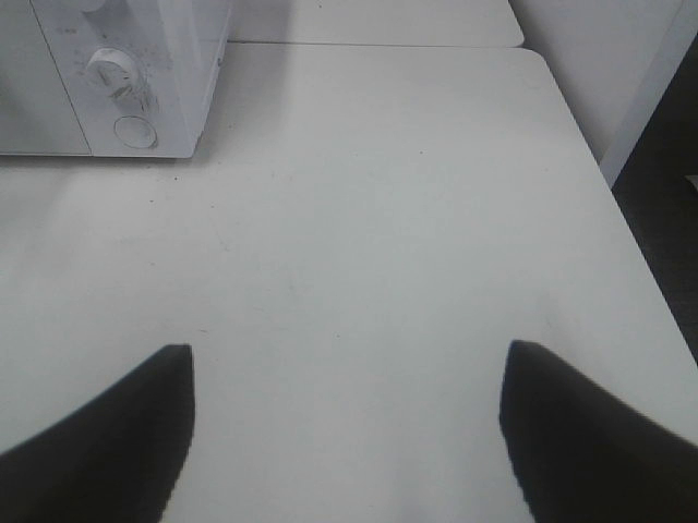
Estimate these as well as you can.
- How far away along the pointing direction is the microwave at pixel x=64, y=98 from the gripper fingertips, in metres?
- 0.380 m
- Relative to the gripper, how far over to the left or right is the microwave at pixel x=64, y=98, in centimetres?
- Left by 23.2 cm
